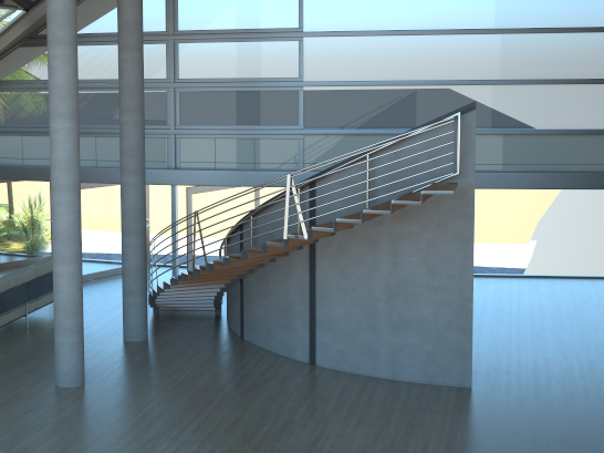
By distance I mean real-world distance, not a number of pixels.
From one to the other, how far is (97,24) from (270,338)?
7691mm

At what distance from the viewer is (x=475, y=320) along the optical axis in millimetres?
16413

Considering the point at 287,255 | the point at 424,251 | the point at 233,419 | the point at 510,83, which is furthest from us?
the point at 510,83

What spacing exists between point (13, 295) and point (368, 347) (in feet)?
18.6

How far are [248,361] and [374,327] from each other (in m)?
1.94

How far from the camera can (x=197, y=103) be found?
18267 mm

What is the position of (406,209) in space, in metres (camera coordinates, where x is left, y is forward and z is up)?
(-1.33, 12.75, 0.22)

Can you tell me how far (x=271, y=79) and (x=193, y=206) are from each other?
9.08ft

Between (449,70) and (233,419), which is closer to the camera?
(233,419)

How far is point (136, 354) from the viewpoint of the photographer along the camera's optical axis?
46.4ft

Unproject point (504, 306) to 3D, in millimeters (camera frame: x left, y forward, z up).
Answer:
(-3491, 17478, -1365)

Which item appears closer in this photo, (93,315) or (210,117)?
(93,315)

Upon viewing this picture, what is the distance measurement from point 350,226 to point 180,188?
23541 mm

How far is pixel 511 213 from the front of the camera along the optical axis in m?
29.4

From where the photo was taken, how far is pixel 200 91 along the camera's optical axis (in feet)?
59.8

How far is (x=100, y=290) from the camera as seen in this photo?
18.4 metres

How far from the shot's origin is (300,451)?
1061cm

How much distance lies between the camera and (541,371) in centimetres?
1365

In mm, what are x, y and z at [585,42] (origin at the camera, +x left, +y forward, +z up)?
(-4947, 17532, 3224)

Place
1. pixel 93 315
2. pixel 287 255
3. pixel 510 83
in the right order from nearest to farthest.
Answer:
pixel 287 255 < pixel 93 315 < pixel 510 83

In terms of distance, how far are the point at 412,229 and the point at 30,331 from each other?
254 inches

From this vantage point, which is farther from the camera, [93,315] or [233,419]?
[93,315]

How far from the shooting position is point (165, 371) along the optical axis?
13353mm
